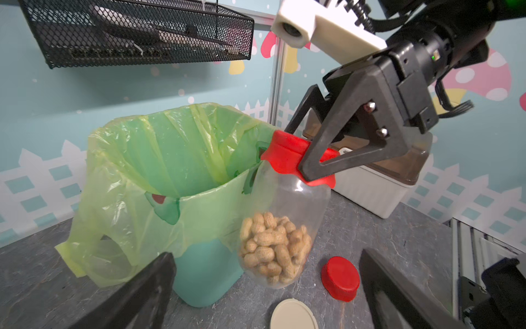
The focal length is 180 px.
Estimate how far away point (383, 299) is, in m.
0.080
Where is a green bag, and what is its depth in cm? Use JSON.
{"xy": [163, 199], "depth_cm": 15.3}
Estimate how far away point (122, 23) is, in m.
0.271
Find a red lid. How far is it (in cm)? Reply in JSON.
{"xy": [340, 277], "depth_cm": 35.2}
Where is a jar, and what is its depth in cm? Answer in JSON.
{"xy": [278, 232], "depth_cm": 15.9}
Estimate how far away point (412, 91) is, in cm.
12.1
